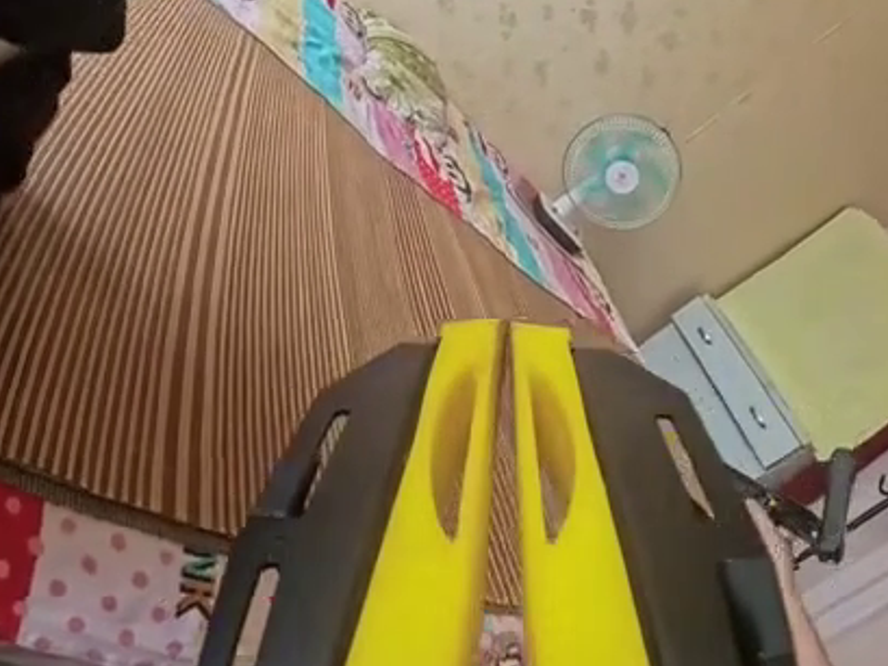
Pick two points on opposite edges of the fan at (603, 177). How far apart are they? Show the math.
Physical size ≈ 48.2 cm
Endpoints: (563, 189), (678, 156)
Size in pixels = √((678 - 563)² + (189 - 156)²) = 120 px
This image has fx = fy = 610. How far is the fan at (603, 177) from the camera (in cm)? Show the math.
Distance = focal length × physical size / size in pixels = 610 × 48.2 / 120 = 245.0 cm
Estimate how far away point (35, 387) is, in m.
0.342
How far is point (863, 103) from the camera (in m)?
2.829
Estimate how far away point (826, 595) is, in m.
3.059
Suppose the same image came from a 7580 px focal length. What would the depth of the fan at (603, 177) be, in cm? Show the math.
Distance = focal length × physical size / size in pixels = 7580 × 48.2 / 120 = 3044.6 cm
